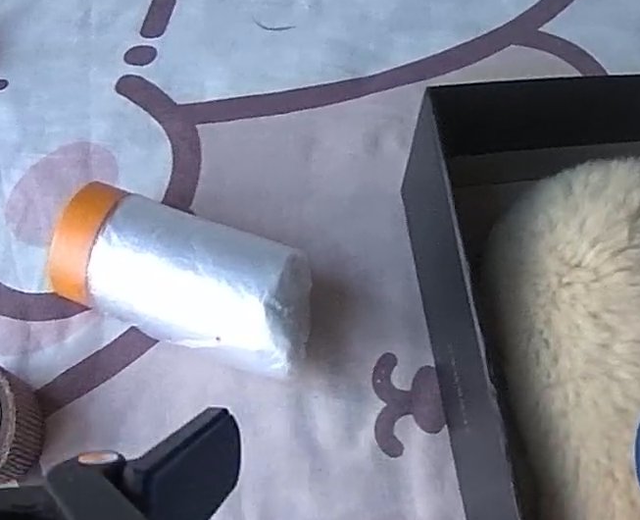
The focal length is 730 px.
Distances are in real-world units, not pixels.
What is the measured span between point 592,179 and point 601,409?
2.95 inches

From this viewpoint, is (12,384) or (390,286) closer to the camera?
(12,384)

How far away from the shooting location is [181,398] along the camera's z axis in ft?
0.812

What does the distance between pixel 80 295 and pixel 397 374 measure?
0.111 metres

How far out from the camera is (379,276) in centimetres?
26.5

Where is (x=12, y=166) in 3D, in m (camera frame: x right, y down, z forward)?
(-0.129, -0.037, 0.283)

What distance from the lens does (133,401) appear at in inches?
9.73

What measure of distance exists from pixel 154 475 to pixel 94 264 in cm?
13.6

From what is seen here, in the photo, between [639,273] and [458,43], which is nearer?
[639,273]

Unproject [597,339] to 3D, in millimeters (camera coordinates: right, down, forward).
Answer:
(73, 22, 184)

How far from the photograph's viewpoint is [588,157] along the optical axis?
0.866 feet

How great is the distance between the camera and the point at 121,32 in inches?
12.17

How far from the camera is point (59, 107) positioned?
29.4 cm

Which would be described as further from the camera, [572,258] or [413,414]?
[413,414]

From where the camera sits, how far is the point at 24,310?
0.260 m

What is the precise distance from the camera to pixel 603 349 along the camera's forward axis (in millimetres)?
182

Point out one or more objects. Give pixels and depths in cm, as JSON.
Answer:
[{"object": "black open box", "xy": [440, 241], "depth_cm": 21.9}, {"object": "cream fluffy plush", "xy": [626, 310], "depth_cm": 18.5}]

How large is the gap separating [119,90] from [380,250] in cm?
13.1
